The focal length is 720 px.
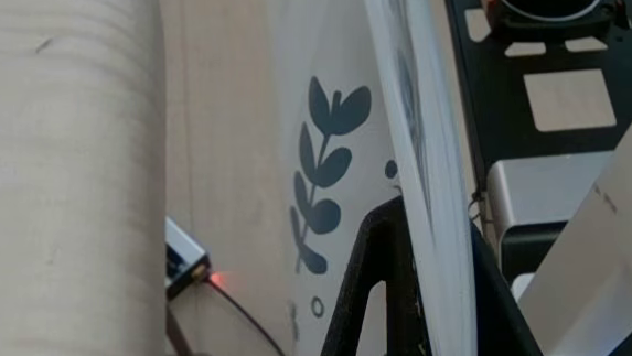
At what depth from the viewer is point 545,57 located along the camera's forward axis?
555 millimetres

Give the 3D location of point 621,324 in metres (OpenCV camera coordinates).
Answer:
(0.150, 0.072, 0.342)

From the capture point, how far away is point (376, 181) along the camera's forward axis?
0.14 m

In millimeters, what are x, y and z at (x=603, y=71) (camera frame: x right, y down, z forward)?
(220, -81, 549)

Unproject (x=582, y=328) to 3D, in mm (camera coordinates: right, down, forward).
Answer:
(131, 74, 342)

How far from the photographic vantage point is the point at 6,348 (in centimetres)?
27.4

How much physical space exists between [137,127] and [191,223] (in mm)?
835

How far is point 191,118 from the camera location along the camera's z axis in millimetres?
1277

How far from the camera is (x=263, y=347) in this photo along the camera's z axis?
1062mm

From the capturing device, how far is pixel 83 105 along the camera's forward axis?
34.0 cm

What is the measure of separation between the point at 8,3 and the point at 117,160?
107mm

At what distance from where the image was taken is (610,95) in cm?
53.7

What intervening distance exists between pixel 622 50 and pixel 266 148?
2.511 ft

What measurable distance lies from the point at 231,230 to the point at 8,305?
88.3 centimetres

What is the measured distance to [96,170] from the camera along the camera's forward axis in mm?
323

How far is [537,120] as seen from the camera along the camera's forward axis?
1.733 feet

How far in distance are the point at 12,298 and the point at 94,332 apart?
0.04 meters
